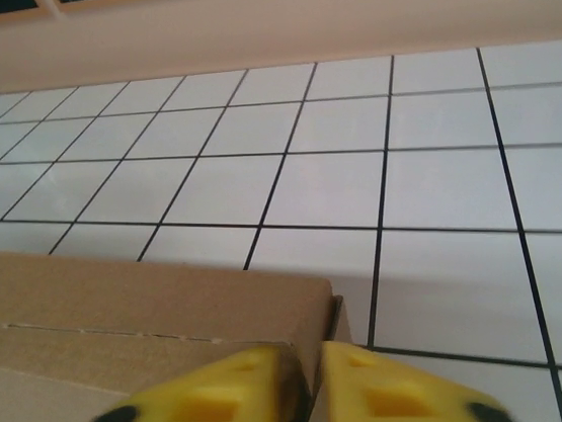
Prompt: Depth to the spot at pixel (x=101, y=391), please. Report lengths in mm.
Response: The distance between the lens and the spot at pixel (x=101, y=391) is 103 millimeters.

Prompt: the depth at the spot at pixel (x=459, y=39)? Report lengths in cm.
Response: The z-distance from the camera to the spot at pixel (x=459, y=39) is 50.0 centimeters.

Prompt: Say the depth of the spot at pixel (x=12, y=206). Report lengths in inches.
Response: The spot at pixel (x=12, y=206) lies at roughly 17.8 inches from the camera.

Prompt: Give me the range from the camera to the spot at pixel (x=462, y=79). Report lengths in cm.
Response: The depth of the spot at pixel (x=462, y=79) is 43.7 centimeters.

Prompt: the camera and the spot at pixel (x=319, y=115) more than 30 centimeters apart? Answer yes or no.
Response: yes

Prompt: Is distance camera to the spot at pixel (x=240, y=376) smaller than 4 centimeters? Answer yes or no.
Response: no

